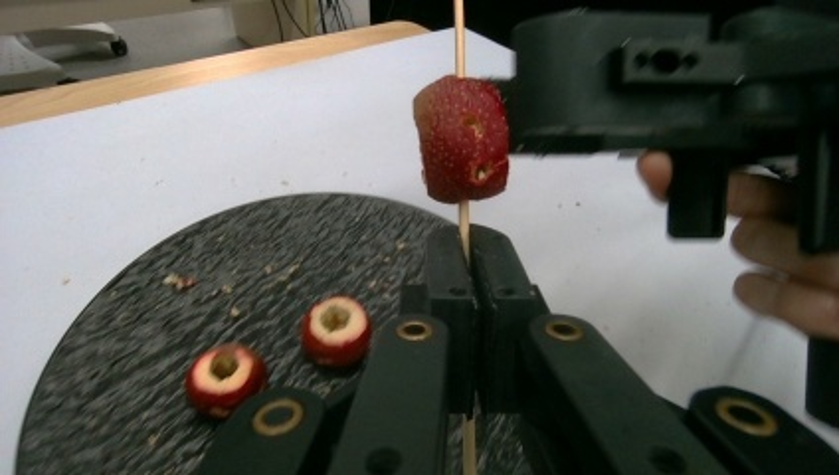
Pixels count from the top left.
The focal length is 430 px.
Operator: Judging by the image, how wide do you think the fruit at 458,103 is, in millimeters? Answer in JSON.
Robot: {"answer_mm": 18}
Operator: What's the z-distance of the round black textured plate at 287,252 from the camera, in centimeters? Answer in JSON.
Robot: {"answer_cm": 23.3}
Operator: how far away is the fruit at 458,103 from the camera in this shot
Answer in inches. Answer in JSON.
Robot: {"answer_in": 3.2}
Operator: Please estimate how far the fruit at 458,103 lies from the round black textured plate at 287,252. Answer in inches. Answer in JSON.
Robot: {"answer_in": 6.8}
